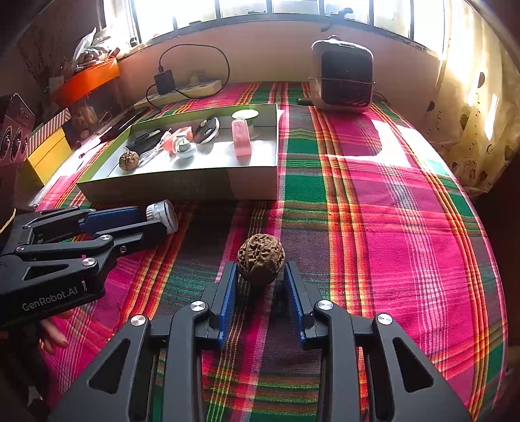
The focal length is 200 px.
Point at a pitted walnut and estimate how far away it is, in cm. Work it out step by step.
Location: (260, 257)
Endpoints: (261, 234), (261, 284)
Span in the image = 284 - 234 = 50 px
Actual span ≈ 3.0 cm
Distance = focal length · actual span / span in the image = 200 · 3.0 / 50 = 12.0 cm
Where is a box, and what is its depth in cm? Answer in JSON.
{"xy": [214, 175], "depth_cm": 15.3}
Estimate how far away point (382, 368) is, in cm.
4.4
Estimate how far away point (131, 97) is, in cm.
51.6
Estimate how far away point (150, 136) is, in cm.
24.6
